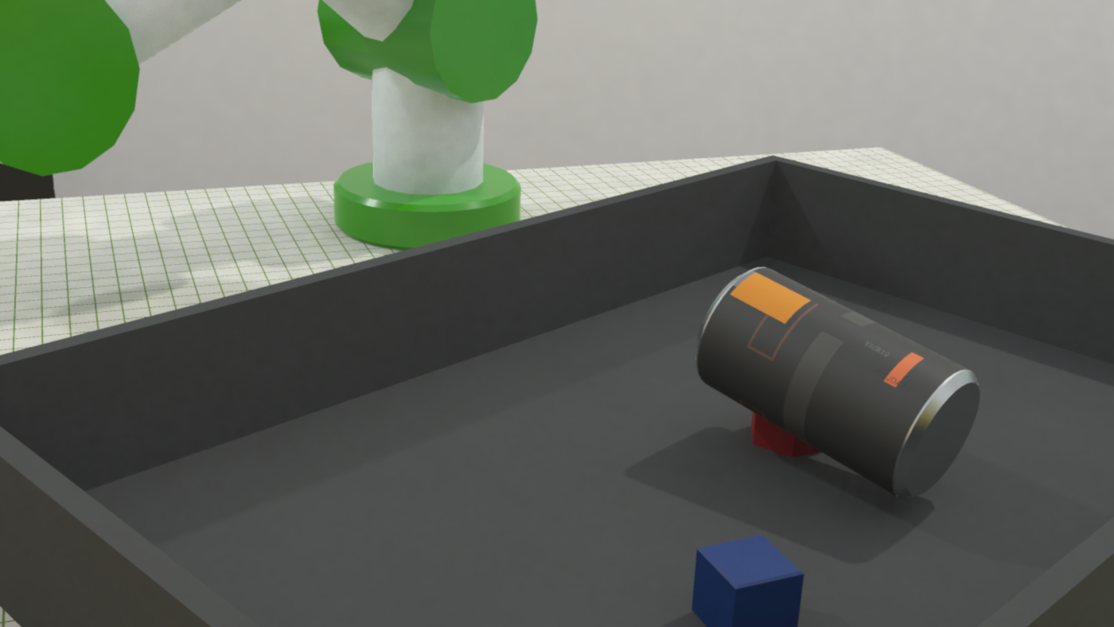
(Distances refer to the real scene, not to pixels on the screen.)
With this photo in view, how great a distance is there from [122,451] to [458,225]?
0.378 meters

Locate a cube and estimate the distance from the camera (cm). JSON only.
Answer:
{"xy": [746, 585], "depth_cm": 49.5}

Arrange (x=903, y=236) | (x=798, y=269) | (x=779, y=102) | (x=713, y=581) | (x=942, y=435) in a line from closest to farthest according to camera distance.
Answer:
(x=713, y=581) < (x=942, y=435) < (x=903, y=236) < (x=798, y=269) < (x=779, y=102)

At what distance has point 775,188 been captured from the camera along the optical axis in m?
0.933

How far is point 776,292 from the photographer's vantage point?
62.7cm

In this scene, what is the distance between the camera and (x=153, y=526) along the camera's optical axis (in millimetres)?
576

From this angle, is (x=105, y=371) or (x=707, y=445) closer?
(x=105, y=371)

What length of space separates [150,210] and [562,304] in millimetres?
387

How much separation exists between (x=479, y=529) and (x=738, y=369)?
14.5 centimetres

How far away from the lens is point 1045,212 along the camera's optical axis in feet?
12.536

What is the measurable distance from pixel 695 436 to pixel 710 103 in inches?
114.12

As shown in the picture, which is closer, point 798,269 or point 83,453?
point 83,453

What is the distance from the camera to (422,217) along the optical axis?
0.933 metres

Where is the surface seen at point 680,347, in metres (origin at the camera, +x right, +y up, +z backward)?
(0.074, -0.020, -0.788)

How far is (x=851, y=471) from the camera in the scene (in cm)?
64.7

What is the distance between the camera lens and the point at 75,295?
841 mm

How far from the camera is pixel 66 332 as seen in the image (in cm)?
78.4

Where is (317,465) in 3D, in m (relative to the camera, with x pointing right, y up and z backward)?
(-0.116, -0.073, -0.634)
